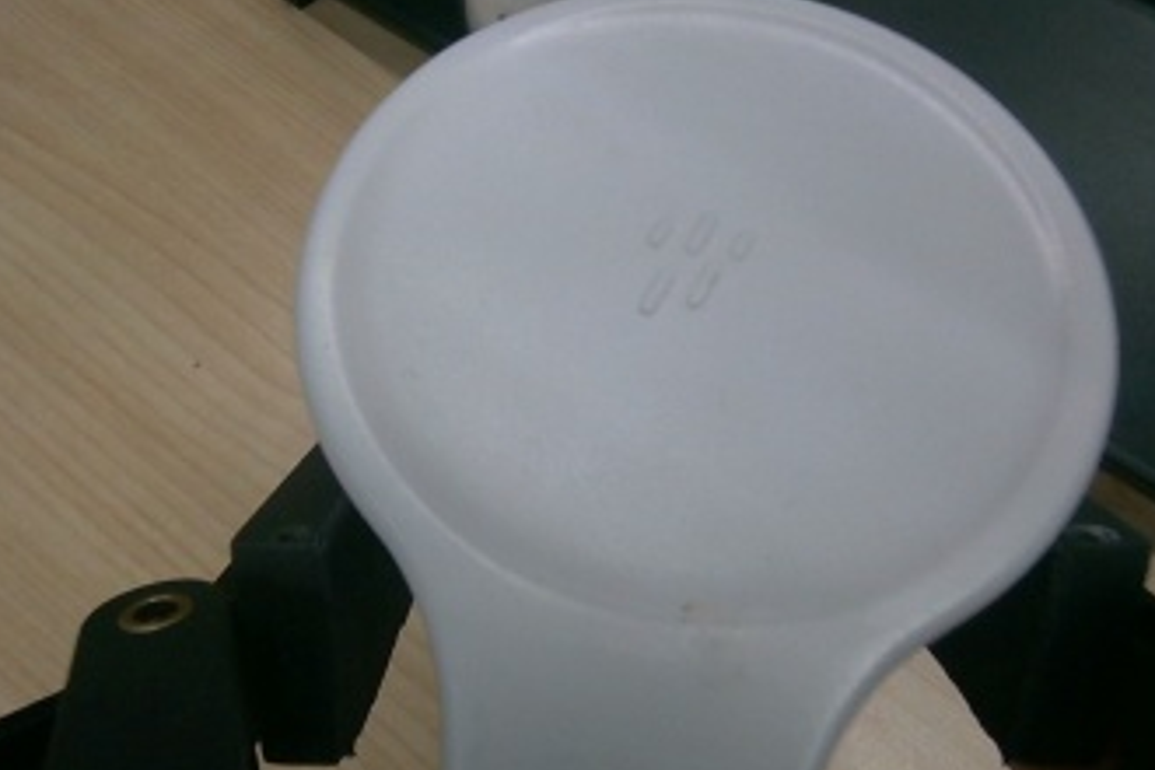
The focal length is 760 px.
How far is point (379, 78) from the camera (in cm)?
25.6
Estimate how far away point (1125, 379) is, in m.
0.203
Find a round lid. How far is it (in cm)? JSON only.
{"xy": [705, 337], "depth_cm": 6.9}
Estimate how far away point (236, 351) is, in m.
0.210
